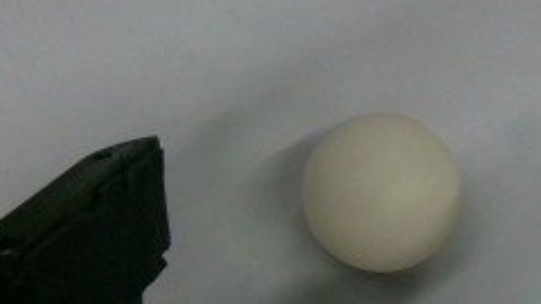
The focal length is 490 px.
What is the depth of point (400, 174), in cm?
11.0
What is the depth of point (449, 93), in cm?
15.8
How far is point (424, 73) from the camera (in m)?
0.160
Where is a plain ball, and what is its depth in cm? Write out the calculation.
Location: (379, 179)
Edge pixels: (382, 113), (382, 271)
Apparent size = 271 − 113 = 158 px
Actual size ≈ 3.8 cm
Depth = focal length × actual size / apparent size = 490 × 3.8 / 158 = 11.8 cm
